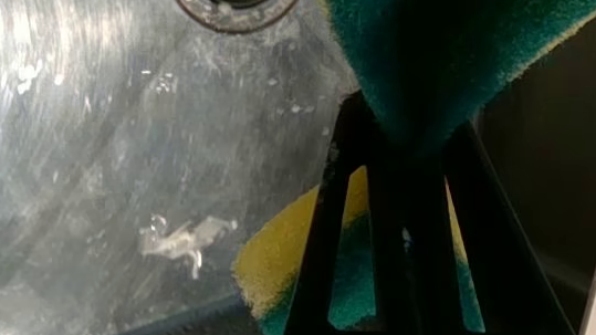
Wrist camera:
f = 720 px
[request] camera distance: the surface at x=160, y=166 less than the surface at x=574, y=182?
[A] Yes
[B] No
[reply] A
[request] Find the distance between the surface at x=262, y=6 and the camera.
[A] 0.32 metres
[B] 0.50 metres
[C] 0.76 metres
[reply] B
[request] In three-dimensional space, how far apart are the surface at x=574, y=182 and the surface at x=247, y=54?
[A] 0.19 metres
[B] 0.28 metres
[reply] B
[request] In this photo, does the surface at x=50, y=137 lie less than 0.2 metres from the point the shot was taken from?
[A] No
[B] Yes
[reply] A
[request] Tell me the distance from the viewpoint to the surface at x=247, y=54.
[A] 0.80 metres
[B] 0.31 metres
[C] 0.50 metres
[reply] C
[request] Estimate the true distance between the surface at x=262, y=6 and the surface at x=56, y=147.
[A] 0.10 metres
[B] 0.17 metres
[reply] B
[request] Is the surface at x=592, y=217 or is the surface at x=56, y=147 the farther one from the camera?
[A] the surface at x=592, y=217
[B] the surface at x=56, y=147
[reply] A
